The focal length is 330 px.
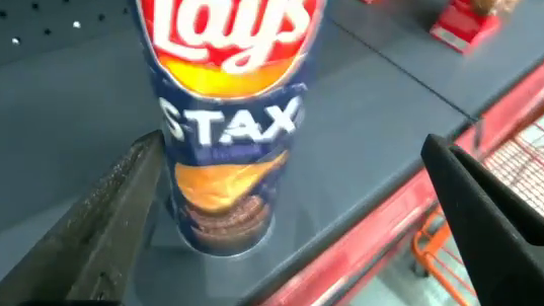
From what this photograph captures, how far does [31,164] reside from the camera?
222mm

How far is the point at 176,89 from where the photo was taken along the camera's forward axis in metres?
0.10

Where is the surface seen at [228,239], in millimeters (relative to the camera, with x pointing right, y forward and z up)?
(-23, 177, -46)

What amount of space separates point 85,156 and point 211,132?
0.17 metres

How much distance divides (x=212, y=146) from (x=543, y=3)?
586mm

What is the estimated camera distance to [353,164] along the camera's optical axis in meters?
0.26

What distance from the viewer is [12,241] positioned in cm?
18.9

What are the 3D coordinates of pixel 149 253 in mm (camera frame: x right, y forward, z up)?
(-74, 196, -61)

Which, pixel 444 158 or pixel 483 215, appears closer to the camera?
pixel 483 215

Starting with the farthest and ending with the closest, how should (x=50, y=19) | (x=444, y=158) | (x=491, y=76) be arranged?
(x=491, y=76)
(x=50, y=19)
(x=444, y=158)

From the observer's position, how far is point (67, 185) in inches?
8.49

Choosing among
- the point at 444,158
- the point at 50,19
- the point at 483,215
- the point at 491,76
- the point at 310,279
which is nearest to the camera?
the point at 483,215

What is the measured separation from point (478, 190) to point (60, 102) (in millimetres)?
284

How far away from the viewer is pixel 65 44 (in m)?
0.30

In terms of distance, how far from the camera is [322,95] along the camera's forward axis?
30.5 cm

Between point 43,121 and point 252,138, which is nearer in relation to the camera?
point 252,138

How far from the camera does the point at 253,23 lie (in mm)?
81

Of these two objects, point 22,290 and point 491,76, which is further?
point 491,76

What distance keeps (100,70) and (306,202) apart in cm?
21.0

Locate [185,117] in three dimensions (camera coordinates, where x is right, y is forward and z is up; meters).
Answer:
(-0.027, 0.105, 0.011)

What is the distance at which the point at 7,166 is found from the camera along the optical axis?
8.59 inches

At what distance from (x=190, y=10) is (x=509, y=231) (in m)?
0.09

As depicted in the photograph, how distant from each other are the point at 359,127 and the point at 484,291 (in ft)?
0.68
